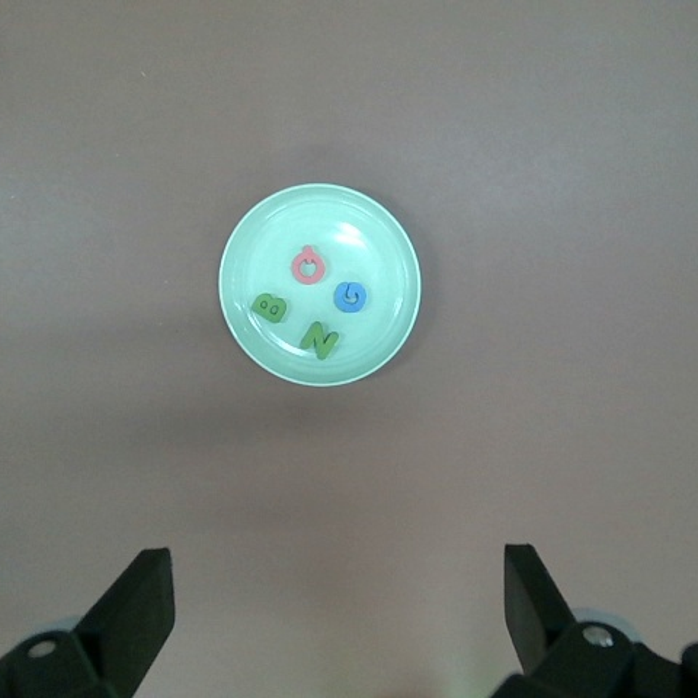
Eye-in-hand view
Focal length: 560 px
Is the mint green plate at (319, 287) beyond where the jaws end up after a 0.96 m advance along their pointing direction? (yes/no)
no
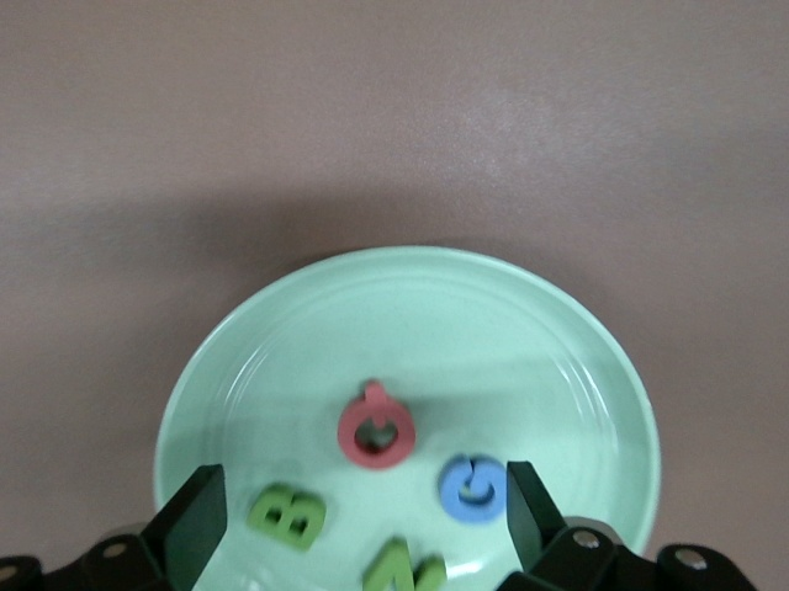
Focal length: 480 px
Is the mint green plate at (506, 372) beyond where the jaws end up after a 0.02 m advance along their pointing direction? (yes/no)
yes
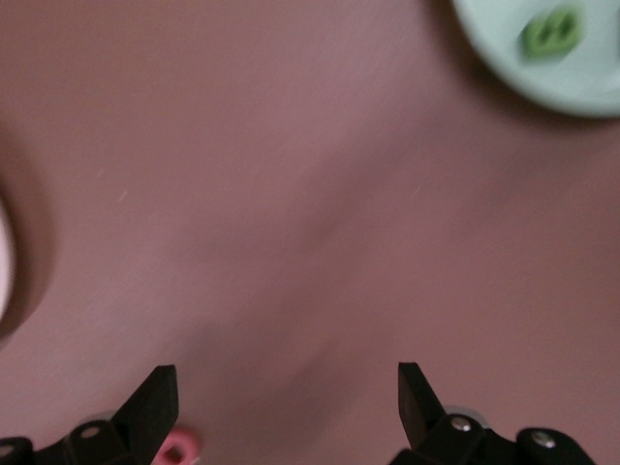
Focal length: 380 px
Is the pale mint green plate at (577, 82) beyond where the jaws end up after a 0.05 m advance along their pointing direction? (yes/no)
yes
